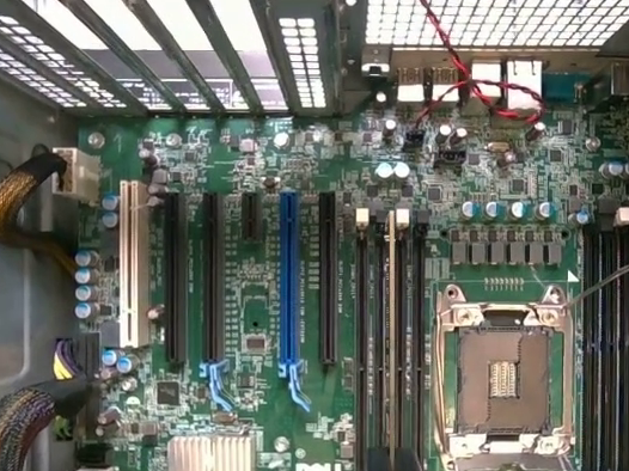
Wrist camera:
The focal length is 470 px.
Check whether the CPU socket measures more than 200 mm from side to side.
nope
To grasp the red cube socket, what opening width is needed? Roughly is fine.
I can't spot any red cube socket.
